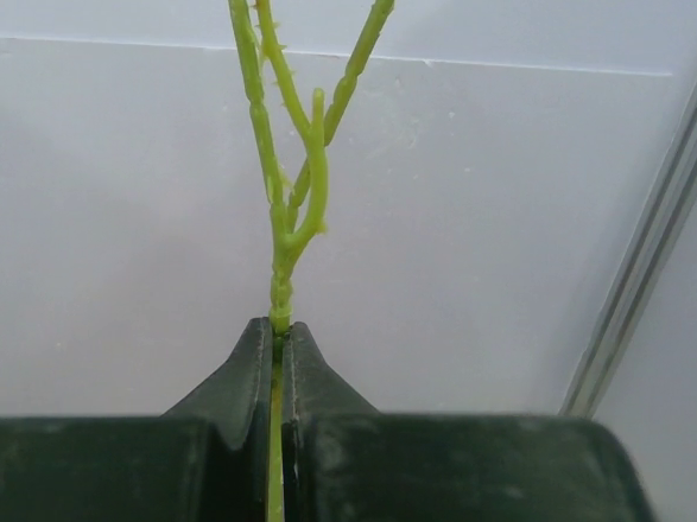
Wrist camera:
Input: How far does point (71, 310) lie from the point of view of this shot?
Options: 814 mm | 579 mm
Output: 579 mm
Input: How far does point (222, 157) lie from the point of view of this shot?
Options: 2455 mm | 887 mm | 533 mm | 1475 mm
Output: 533 mm
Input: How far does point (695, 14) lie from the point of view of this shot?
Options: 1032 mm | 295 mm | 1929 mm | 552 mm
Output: 552 mm
